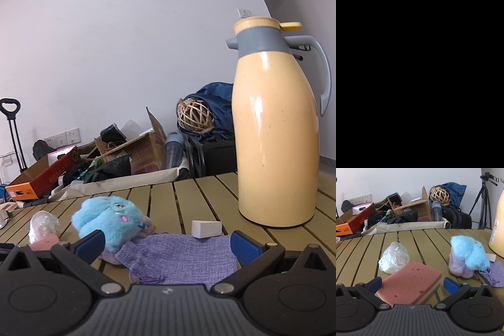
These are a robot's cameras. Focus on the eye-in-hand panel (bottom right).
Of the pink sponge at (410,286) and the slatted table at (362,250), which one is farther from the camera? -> the slatted table
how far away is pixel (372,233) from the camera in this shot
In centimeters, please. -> 43.3 cm
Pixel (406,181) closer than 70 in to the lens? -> yes
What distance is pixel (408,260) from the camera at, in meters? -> 0.195 m
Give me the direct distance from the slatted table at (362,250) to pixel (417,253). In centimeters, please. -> 19.7 cm
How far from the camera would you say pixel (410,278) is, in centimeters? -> 14.0 cm
